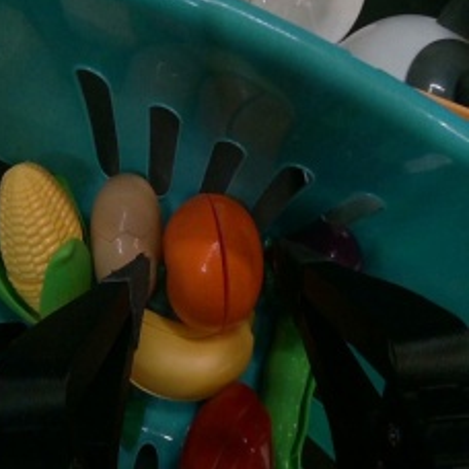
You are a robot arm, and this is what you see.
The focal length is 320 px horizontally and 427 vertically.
To put the teal basket near (89, 64) where the small round bright-orange fruit near (212, 245) is, should it go right or left in the photo? right
In the image, to move the small round bright-orange fruit near (212, 245) to the teal basket near (89, 64), is the direction down or up? up
Is the small round bright-orange fruit near (212, 245) more than 7 centimeters wide? (yes/no) no
